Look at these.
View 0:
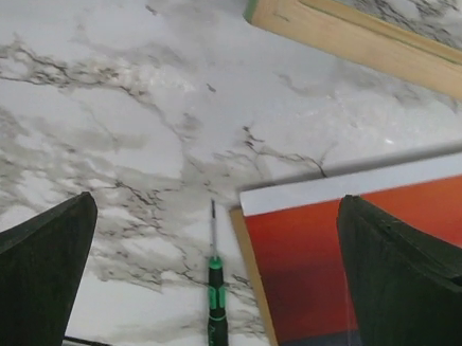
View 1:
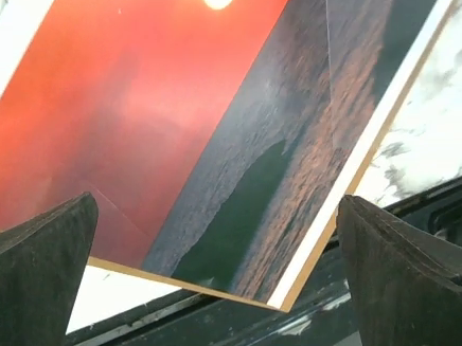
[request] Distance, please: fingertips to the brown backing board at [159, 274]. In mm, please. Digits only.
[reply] 185
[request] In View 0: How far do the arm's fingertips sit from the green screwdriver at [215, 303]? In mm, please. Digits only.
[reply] 179
